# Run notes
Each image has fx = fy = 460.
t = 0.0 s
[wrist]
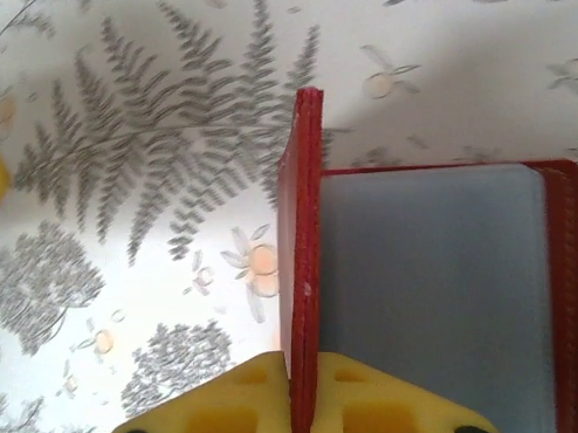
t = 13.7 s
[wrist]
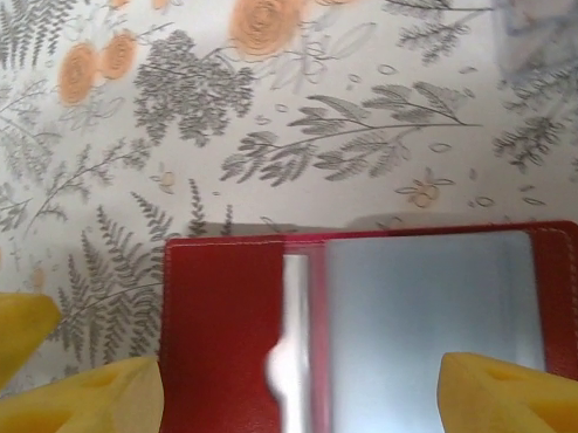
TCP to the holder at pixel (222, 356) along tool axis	2.7 inches
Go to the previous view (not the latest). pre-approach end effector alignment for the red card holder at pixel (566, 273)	right 2.7 inches and up 0.3 inches
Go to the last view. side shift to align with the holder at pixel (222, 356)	left 1.1 inches
